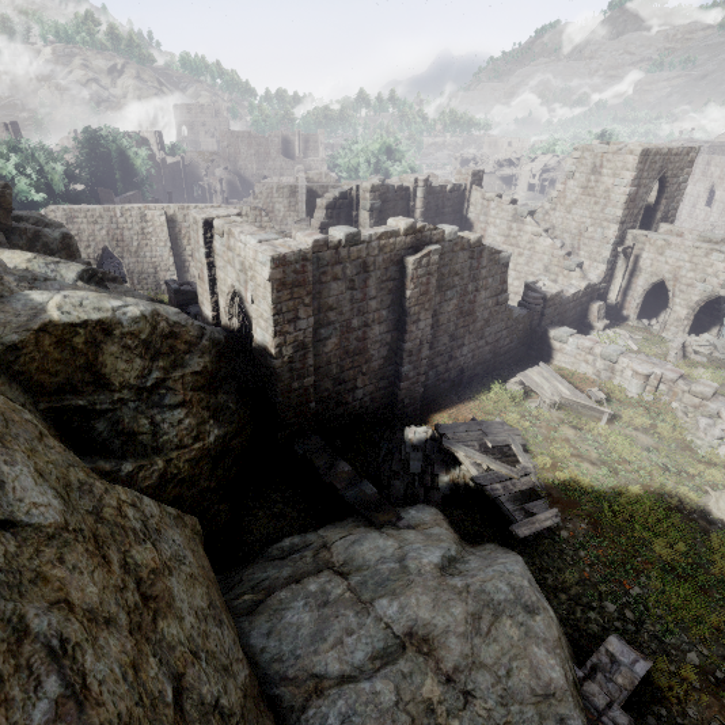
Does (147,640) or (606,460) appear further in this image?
(606,460)

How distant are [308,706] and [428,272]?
11774mm

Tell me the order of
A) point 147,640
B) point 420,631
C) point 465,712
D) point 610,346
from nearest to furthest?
point 147,640, point 465,712, point 420,631, point 610,346

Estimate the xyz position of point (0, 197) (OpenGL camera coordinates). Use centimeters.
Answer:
(-1248, 571, -1420)

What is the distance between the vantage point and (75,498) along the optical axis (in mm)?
5828

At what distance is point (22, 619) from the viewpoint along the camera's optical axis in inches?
155

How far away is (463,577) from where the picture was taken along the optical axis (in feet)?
29.6

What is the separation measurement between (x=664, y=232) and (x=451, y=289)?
67.5 ft

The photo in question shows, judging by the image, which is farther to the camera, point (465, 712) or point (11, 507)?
point (465, 712)

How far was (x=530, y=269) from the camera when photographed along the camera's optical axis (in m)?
26.7

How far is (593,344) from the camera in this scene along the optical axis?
20160 millimetres

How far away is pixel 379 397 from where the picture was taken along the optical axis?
16442mm

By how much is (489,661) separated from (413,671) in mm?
1339

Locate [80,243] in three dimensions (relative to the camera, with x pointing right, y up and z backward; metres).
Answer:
(-20.16, 8.55, -29.84)

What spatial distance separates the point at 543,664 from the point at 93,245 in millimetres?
34360

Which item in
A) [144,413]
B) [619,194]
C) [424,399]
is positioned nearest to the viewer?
[144,413]

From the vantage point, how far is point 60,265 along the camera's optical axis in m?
11.5

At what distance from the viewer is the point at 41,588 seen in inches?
174

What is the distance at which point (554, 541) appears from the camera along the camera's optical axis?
12.1m

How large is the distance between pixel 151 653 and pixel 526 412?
15.7 metres

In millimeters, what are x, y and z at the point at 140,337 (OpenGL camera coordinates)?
(-4862, 568, -9274)

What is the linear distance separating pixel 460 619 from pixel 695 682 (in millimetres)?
4999
